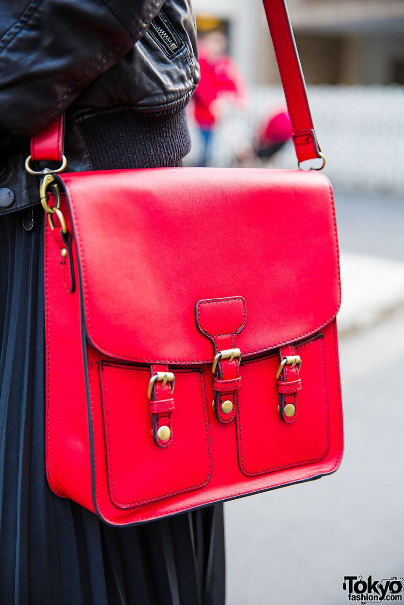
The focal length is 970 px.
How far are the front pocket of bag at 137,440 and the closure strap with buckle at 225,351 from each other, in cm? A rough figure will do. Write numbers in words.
thirteen centimetres
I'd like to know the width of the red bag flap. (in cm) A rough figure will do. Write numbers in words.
twenty-five centimetres
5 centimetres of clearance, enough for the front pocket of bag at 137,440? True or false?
false
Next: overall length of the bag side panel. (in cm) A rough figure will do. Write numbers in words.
twenty-nine centimetres
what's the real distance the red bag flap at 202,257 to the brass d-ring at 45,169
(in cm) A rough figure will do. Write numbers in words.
eighteen centimetres
